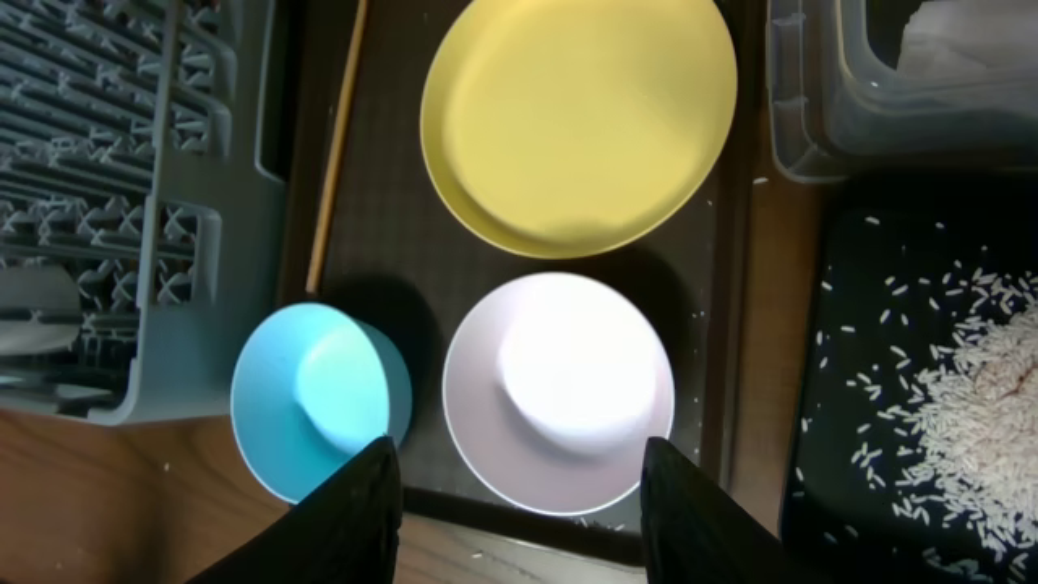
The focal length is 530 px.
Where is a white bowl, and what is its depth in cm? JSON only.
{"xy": [524, 443], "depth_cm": 30.8}
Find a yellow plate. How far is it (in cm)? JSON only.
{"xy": [578, 99], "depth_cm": 31.6}
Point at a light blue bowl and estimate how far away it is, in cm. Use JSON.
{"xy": [321, 380], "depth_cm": 36.5}
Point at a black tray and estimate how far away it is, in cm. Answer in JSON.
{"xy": [902, 249], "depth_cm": 25.4}
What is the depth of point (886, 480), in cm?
24.9
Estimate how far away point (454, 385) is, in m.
0.29
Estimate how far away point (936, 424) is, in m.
0.24
